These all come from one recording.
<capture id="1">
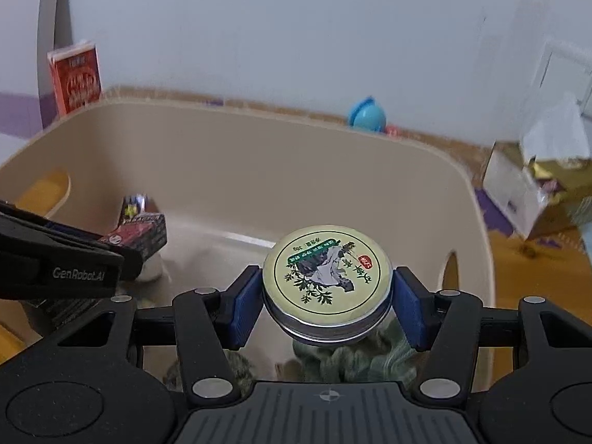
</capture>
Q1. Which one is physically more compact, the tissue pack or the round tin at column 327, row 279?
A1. The round tin.

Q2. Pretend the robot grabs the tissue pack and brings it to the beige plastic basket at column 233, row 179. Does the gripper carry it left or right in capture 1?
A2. Left.

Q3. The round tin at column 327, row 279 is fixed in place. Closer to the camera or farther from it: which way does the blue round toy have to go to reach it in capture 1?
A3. Closer.

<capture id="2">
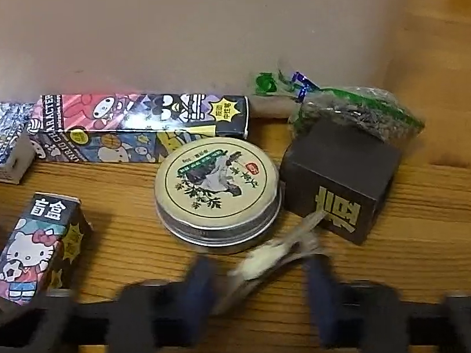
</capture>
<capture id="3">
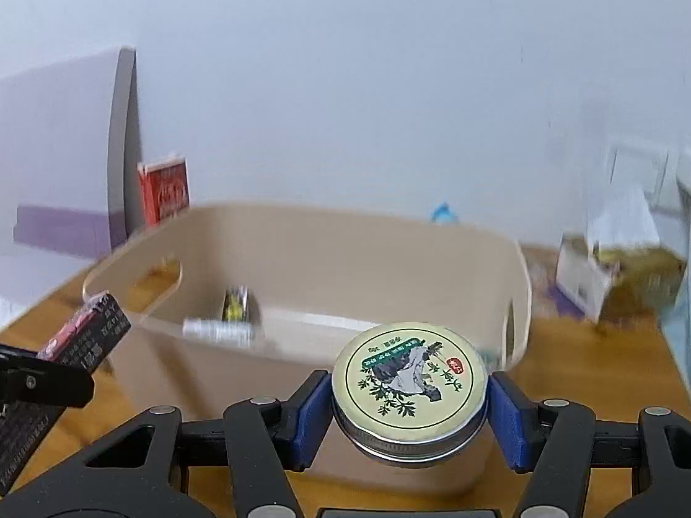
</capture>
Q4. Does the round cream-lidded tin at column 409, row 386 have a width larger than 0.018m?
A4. Yep.

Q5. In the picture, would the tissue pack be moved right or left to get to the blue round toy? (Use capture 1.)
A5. Left.

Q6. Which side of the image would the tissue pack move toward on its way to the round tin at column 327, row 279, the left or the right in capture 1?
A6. Left.

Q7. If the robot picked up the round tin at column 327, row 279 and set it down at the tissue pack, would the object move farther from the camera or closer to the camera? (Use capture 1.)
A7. Farther.

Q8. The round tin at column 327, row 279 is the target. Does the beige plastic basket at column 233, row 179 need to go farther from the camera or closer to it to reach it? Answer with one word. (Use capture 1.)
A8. Closer.

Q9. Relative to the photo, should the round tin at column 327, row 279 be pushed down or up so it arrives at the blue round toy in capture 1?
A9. Up.

